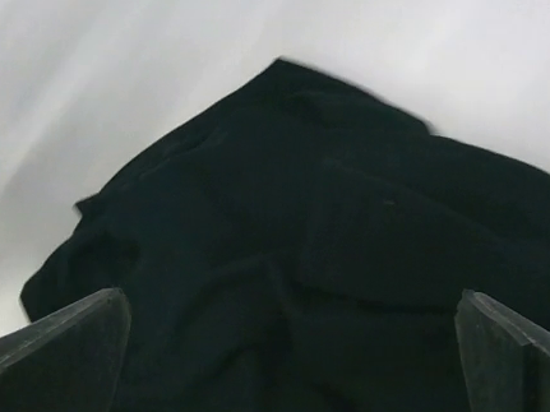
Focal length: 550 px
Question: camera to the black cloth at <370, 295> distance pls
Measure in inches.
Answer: ~9.7 inches

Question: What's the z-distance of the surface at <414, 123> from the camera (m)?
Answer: ~0.327 metres

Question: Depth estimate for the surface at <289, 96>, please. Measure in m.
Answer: ~0.363 metres

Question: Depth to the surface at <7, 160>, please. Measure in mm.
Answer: ~460 millimetres

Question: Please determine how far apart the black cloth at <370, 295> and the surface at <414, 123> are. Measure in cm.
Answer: ~12.7 centimetres

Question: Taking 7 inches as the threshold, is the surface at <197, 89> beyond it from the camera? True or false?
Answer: true

